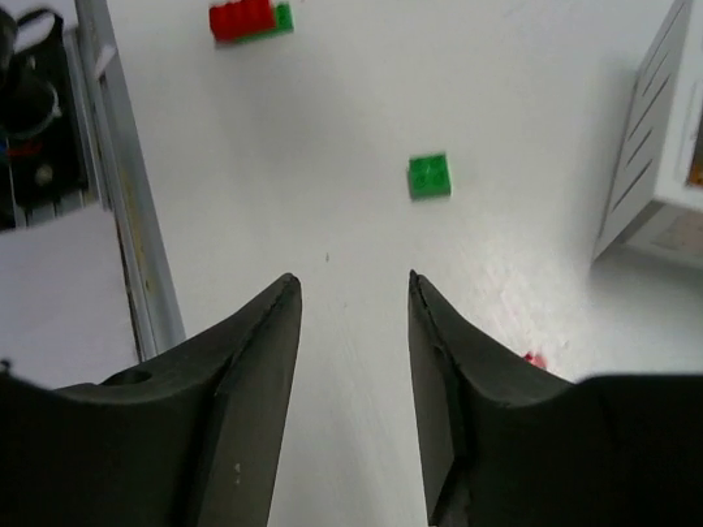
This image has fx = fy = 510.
required jaw opening for the small green brick near (428, 175): 32 mm
the small green brick near (428, 175) range from camera: 427 mm
